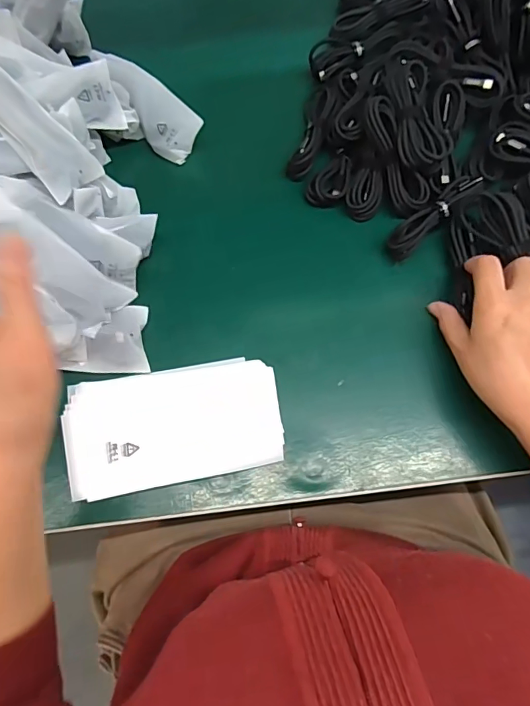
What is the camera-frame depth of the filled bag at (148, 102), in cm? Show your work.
Edge pixels: (90, 56), (192, 148)
Physical size across the line of sight: about 14.1 cm
Size in the image = sqrt((192 - 90)^2 + (148 - 56)^2) = 137 px
Focal length: about 450 px
Depth = focal length * physical size / size in the image = 450 * 14.1 / 137 = 46.3 cm
